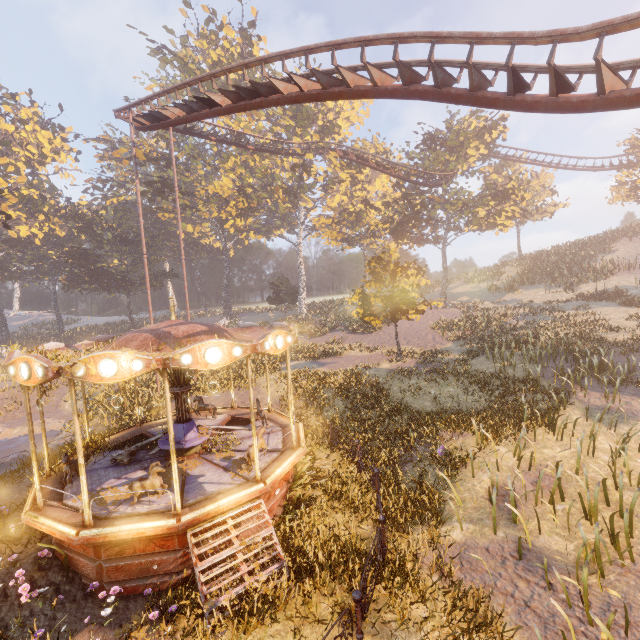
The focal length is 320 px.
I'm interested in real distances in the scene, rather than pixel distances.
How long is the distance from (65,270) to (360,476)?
50.6 metres

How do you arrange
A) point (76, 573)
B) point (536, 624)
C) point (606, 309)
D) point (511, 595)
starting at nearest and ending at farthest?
point (536, 624), point (511, 595), point (76, 573), point (606, 309)

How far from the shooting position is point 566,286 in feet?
103

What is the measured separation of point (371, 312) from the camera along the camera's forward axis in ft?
74.3

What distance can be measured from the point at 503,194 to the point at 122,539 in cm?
3799

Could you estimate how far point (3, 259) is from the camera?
157ft

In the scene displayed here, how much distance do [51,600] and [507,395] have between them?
16.2 meters

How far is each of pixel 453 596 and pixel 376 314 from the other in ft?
53.1

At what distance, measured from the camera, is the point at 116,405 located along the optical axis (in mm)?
17859

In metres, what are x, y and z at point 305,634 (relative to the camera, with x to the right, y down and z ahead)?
(-0.26, 5.70, 5.80)

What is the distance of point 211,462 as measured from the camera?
9.77 m

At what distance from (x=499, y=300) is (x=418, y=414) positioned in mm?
23804

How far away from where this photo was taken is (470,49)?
684 cm

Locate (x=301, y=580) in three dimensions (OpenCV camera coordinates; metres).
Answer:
(-0.37, 5.28, 6.48)

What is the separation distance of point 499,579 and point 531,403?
8.47 metres

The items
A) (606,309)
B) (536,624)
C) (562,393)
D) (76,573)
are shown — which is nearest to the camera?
(536,624)

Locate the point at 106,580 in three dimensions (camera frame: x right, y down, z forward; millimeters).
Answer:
(-4795, 5851, 7188)

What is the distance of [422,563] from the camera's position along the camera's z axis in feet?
23.9

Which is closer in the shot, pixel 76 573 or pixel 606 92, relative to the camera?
pixel 606 92

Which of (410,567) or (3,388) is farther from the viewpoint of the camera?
(3,388)

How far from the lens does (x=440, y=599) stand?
6.30 m

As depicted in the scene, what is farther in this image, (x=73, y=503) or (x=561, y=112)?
(x=73, y=503)

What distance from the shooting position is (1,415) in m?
20.4
